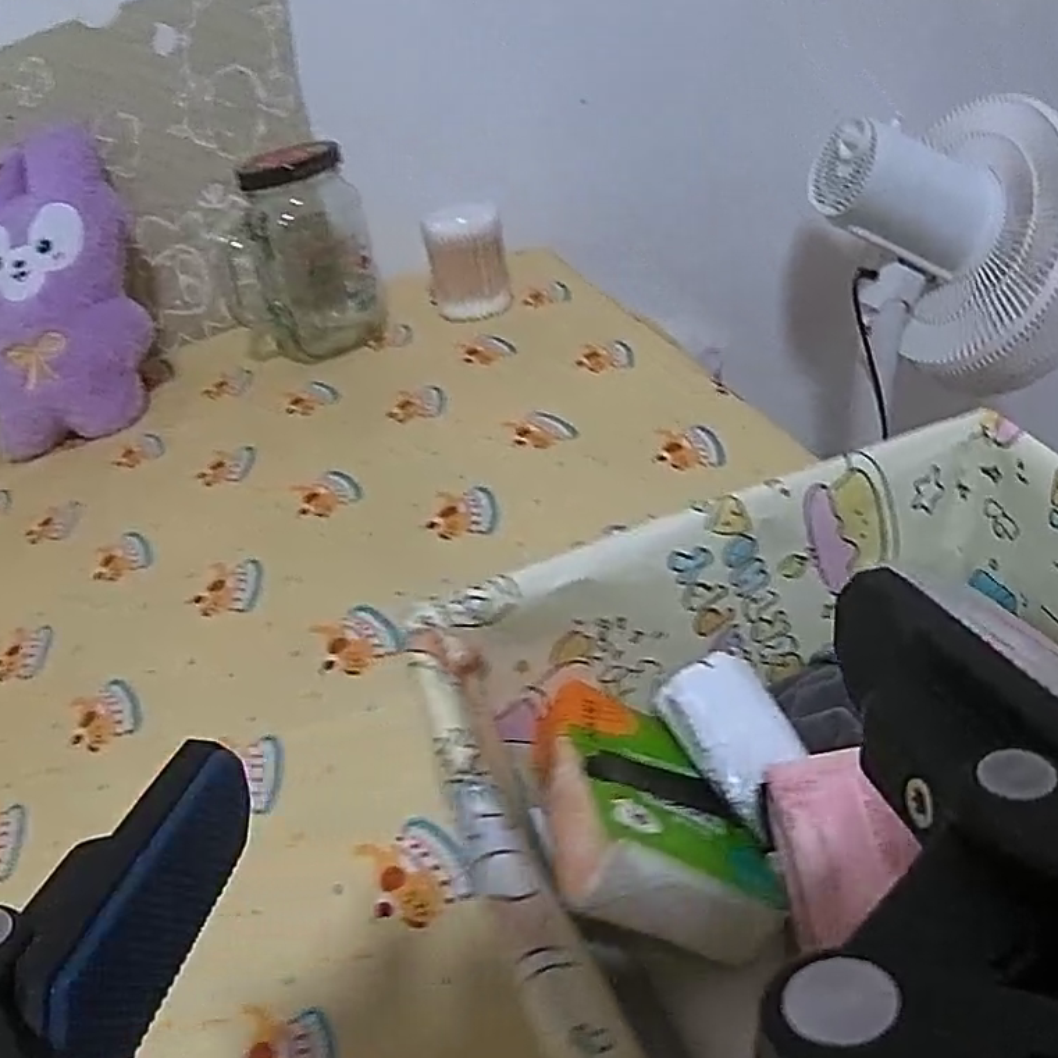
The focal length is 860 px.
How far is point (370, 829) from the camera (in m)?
0.269
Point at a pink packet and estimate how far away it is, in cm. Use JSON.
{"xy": [840, 845], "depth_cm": 18.5}
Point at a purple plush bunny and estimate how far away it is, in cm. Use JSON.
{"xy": [60, 337], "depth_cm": 48.3}
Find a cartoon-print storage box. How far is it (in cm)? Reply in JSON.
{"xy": [972, 499], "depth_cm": 26.2}
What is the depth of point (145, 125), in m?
0.533
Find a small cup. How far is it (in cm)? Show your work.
Pixel: (470, 280)
Opposite edges: (458, 205), (475, 318)
Size in the image = √((475 − 458)² + (318 − 205)²) = 114 px
Actual size ≈ 8.2 cm
Depth = focal length × actual size / size in the image = 860 × 8.2 / 114 = 61.9 cm
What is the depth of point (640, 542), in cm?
22.0
